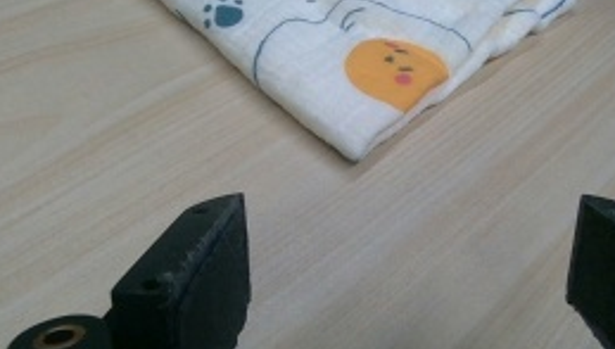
Ranking pixel (328,181) and the cloth at pixel (338,20) by distance from the camera, which comes out farther? The cloth at pixel (338,20).
What's the z-distance of pixel (561,343) from the camera? No need to be exact. 0.12m.
I want to know how far pixel (271,3) is from the camera. No need to be exact. 0.19m.
Which of pixel (15,32) or pixel (157,262) is the shorter distance from the camera? Pixel (157,262).
0.4m — is pixel (32,81) closer than that to the camera? True or false? True.
Please estimate how far pixel (15,32) lies from the cloth at pixel (338,20). No need to be exact. 0.11m.
Could you estimate how far pixel (430,41) is from the camera? No need to be exact. 0.18m.
